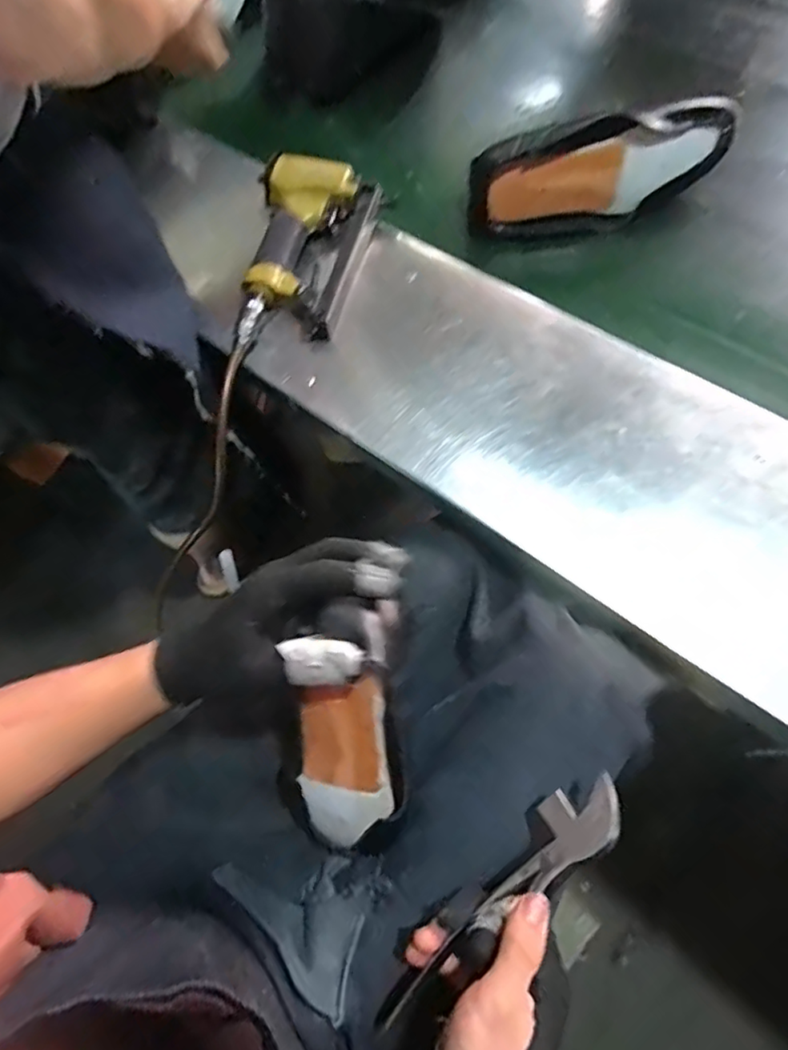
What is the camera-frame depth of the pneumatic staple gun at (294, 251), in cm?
60.2
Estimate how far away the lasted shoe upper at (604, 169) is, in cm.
62.0
